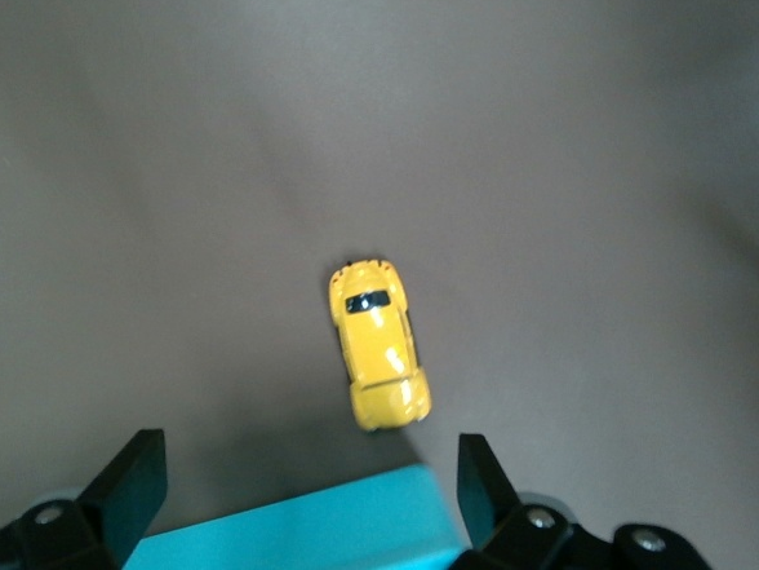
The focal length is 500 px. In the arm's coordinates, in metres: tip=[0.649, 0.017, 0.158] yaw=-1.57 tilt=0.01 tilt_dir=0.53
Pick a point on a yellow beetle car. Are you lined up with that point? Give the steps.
Yellow beetle car: pixel (378, 344)
Spot straight below the gripper: (331, 329)
Offset right in the picture: about 0.029 m
Offset up in the picture: about -0.002 m
Picture right, in the arm's axes = (cos(yaw), sin(yaw)) = (cos(-1.57), sin(-1.57)) = (0.001, -1.000)
Picture up, in the arm's axes = (-sin(yaw), cos(yaw)) = (1.000, 0.001)
Move = offset right * picture right + offset up * picture up = 0.029 * (0.001, -1.000) + (-0.002) * (1.000, 0.001) = (-0.002, -0.029) m
Goal = tip + move = (0.649, 0.017) + (-0.002, -0.029) = (0.647, -0.012) m
Distance to move = sqrt((-0.002)^2 + (-0.029)^2) = 0.029 m
Lined up (within 0.02 m)? 0.029 >= 0.02, so no
